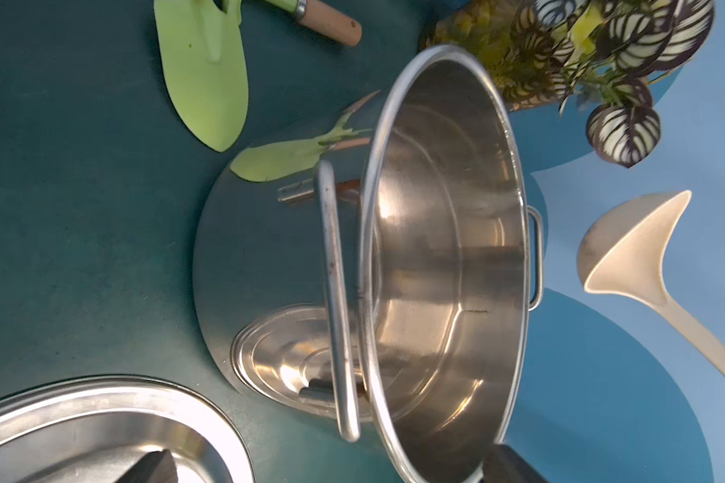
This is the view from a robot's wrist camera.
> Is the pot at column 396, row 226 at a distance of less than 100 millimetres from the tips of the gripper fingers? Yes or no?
No.
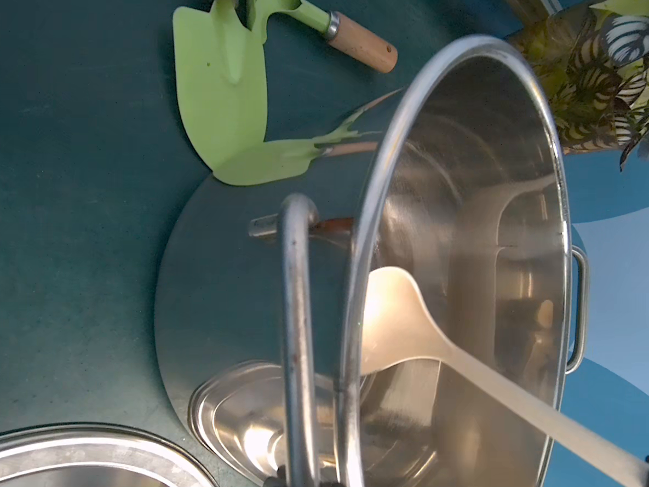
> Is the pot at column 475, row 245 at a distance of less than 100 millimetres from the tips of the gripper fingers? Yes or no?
No.
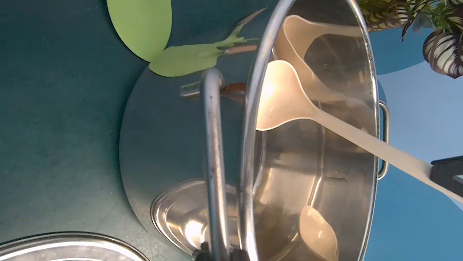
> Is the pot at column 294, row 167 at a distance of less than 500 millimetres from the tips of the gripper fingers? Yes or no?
Yes.
